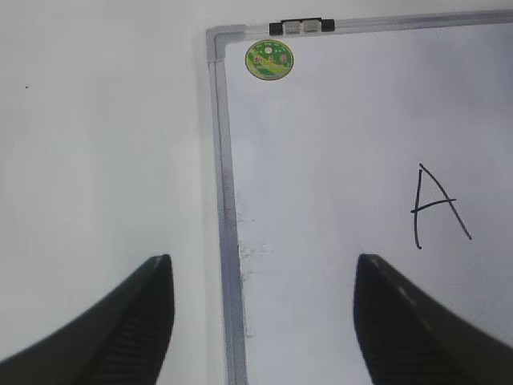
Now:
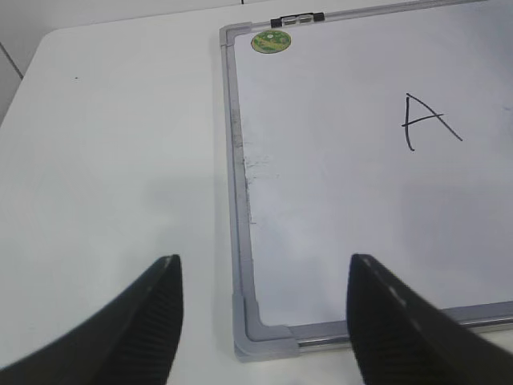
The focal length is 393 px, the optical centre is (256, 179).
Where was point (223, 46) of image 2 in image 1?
[211, 63]
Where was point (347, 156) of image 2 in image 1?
[350, 249]
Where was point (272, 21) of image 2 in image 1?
[271, 25]
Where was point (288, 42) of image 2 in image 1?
[291, 64]
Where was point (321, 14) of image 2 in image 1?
[331, 22]
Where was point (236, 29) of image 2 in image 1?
[227, 34]
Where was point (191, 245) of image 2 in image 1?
[182, 359]
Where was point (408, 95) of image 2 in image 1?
[421, 167]
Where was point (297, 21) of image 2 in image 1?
[302, 29]
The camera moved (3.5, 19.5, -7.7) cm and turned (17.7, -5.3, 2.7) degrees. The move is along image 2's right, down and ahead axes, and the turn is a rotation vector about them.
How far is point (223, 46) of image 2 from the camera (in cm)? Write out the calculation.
In image 1: (211, 63)
Lens distortion: small
Corrected for the turn = (211, 63) rotated by (-17.7, 5.3, -2.7) degrees = (247, 189)
Disparity in y = 189 - 46 = 143 px
Pixels from centre = 189 - 179 = 10 px
Depth = (focal length × move down - pixels from centre × move ahead) / disparity = (393 × 19.5 - 10 × (-7.7)) / 143 = (7663.5 - (-77)) / 143 = 7740.5 / 143 = 54.1 cm
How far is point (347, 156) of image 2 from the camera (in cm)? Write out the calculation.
In image 1: (350, 249)
Lens distortion: small
Corrected for the turn = (350, 249) rotated by (-17.7, 5.3, -2.7) degrees = (410, 384)
Disparity in y = 384 - 156 = 228 px
Pixels from centre = 384 - 179 = 205 px
Depth = (focal length × move down - pixels from centre × move ahead) / disparity = (393 × 19.5 - 205 × (-7.7)) / 228 = (7663.5 - (-1578.5)) / 228 = 9242 / 228 = 40.5 cm
